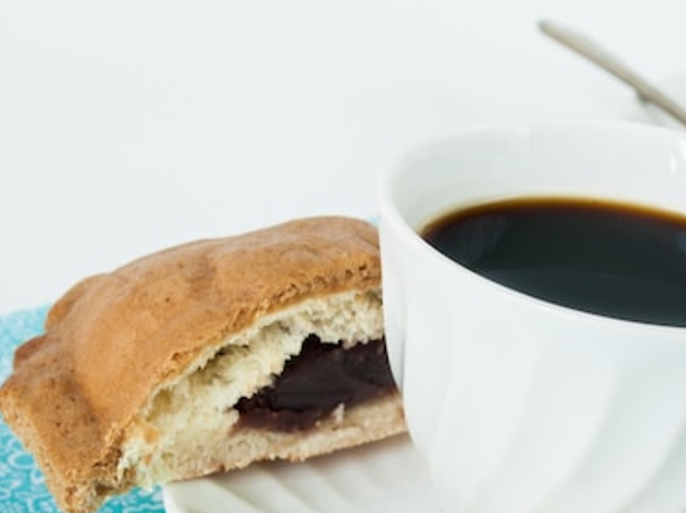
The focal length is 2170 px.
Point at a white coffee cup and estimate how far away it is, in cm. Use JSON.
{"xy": [600, 387], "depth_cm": 34.3}
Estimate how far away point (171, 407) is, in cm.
39.2
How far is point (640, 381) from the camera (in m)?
0.341
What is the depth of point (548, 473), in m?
0.358
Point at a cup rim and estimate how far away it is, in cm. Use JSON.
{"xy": [604, 320], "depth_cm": 33.6}
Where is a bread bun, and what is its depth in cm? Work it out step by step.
Pixel: (197, 361)
Opposite edges: (13, 431), (377, 291)
Apparent size = √((377 − 13)² + (431 − 291)²) = 390 px
True size ≈ 7.2 cm
Distance = focal length × true size ÷ apparent size = 2170 × 7.2 ÷ 390 = 40.1 cm
